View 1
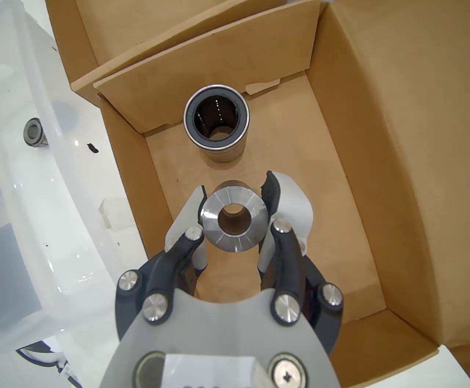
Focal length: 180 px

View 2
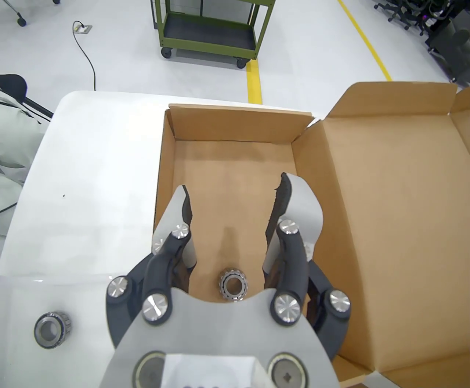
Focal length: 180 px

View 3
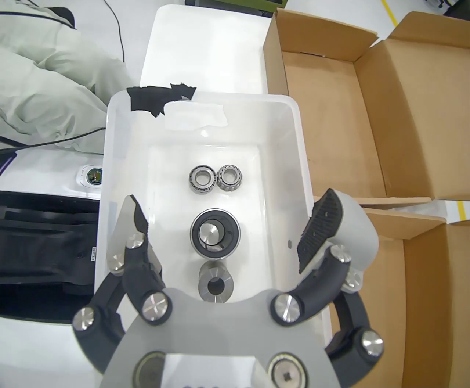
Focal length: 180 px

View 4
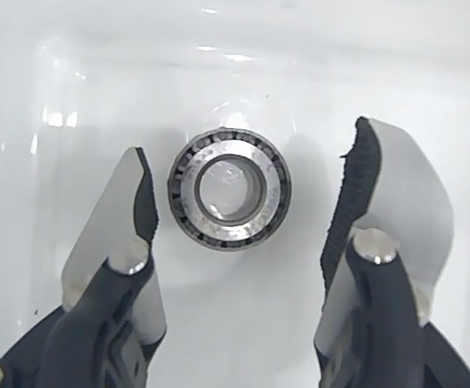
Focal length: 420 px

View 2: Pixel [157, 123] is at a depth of 30 cm.
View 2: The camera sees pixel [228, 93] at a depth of 113 cm.
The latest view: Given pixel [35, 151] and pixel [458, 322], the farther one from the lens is pixel [458, 322].
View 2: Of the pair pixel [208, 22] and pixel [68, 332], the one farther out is pixel [208, 22].
